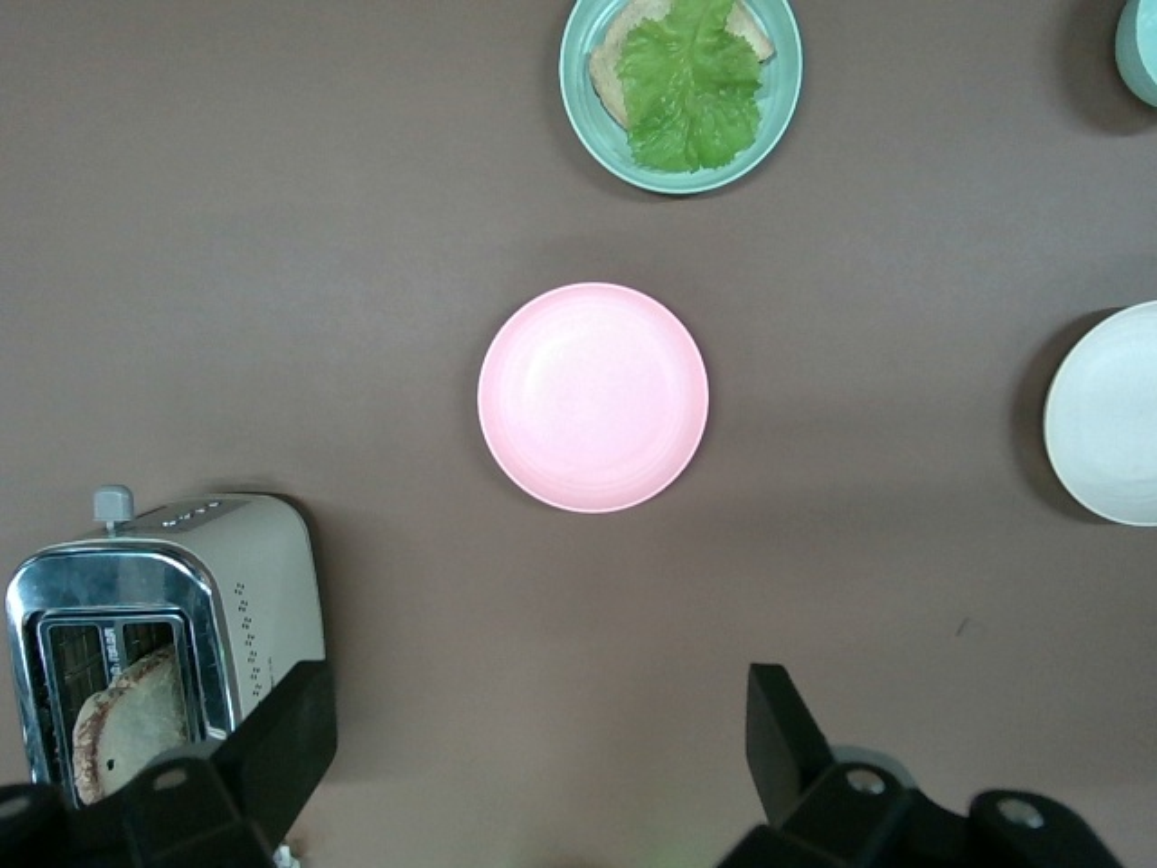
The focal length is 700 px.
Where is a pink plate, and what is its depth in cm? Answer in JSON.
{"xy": [593, 395], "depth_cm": 62.6}
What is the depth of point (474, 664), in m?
0.665
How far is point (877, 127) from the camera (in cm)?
59.6
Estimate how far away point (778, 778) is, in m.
0.126
